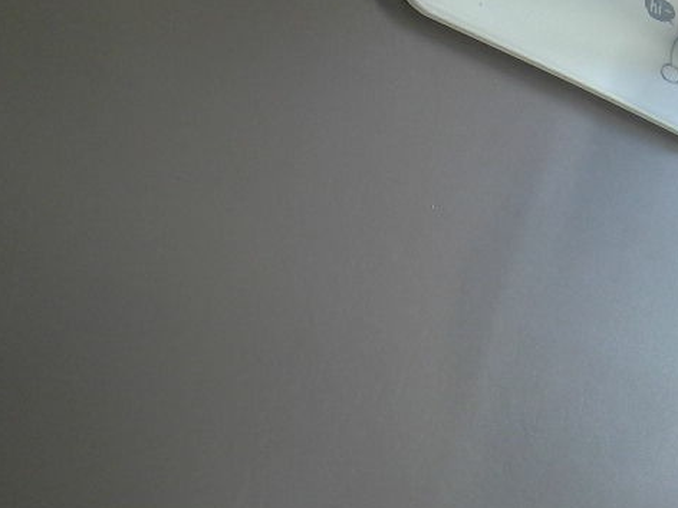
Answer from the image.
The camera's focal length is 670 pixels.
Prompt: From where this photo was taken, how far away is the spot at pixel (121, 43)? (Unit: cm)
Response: 34.4cm.

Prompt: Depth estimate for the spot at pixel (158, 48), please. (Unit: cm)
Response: 35.1cm.

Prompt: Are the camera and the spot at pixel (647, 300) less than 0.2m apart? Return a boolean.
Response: False

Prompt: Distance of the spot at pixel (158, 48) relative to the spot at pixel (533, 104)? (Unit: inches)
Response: 9.4in.

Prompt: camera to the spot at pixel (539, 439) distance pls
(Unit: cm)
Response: 44.8cm.

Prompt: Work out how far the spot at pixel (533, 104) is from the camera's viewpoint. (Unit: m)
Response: 0.443m.

